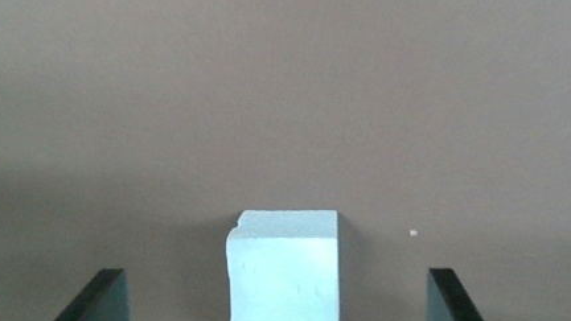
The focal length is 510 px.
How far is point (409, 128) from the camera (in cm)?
32.0
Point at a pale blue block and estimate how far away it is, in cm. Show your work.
Position in the image: (280, 250)
Edges: (230, 283), (337, 280)
Apparent size = √((337 − 230)² + (283 − 280)²) = 107 px
True size ≈ 5.6 cm
Depth = focal length × true size / apparent size = 510 × 5.6 / 107 = 26.7 cm
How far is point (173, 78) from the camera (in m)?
0.325
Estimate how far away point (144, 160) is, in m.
0.328
